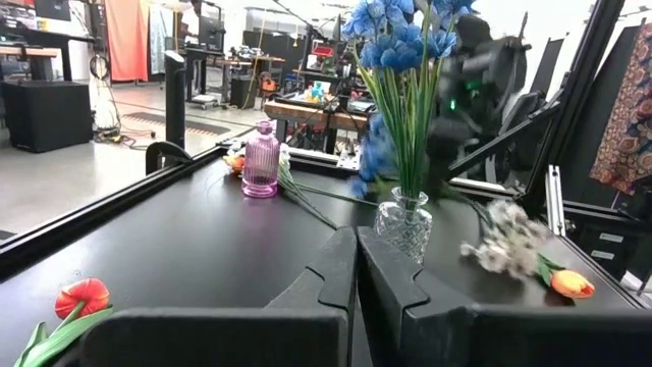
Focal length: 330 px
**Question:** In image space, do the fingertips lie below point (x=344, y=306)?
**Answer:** no

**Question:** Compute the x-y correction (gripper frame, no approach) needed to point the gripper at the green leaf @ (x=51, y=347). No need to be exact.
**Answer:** left 21 centimetres, down 14 centimetres

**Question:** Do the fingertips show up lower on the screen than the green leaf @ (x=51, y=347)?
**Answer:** no

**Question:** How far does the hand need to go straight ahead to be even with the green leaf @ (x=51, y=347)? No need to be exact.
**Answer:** 9 centimetres

